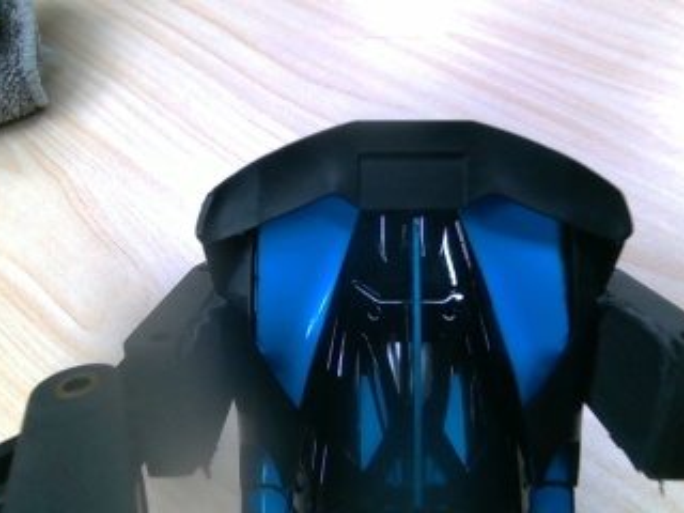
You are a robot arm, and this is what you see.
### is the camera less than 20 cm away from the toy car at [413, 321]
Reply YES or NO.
YES.

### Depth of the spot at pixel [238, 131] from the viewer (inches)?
About 7.9 in.

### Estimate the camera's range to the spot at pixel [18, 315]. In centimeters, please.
17.6 cm.

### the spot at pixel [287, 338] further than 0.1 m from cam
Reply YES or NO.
NO.

